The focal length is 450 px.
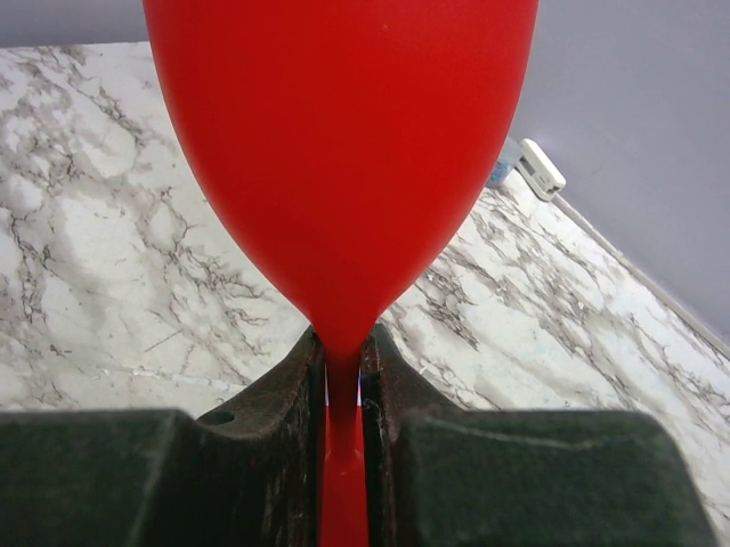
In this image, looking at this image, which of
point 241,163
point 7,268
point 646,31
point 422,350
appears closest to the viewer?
point 241,163

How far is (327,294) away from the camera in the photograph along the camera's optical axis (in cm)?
10.4

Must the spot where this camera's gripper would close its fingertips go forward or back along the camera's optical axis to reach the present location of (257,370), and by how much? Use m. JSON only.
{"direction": "forward", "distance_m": 0.202}

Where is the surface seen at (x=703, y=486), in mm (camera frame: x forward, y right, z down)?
(437, 331, 207)

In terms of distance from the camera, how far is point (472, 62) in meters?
0.08

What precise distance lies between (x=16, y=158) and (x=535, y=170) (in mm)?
627

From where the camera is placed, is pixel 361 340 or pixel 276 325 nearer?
pixel 361 340

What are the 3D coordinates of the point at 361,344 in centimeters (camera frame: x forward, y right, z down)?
(12.0, -0.2, 1.8)

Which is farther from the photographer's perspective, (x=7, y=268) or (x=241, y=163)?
(x=7, y=268)

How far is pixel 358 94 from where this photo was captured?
77 mm

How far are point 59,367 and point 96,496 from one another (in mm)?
337

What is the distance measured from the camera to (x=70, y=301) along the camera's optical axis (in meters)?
0.33

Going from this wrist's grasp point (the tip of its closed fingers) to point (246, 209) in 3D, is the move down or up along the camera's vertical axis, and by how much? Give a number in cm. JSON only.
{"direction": "up", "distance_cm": 3.2}

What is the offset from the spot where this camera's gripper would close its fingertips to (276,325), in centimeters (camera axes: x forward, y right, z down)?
(23.2, -7.0, 2.4)

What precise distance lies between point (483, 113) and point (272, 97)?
39 millimetres

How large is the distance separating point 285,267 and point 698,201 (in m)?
0.66

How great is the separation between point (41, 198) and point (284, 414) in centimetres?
40.9

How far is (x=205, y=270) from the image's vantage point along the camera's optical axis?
1.279ft

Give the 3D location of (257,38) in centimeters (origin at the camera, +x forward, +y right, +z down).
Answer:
(7.3, -1.8, -3.9)

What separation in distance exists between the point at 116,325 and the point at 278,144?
1.021ft

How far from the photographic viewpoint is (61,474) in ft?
0.10

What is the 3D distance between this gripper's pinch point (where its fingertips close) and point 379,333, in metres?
0.02

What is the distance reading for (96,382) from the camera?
30.6 cm

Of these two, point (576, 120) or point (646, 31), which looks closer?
point (646, 31)

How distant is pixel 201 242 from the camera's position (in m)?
0.41

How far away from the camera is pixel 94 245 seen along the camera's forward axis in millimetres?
367

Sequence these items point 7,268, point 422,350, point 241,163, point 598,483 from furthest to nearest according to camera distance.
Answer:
1. point 422,350
2. point 7,268
3. point 241,163
4. point 598,483
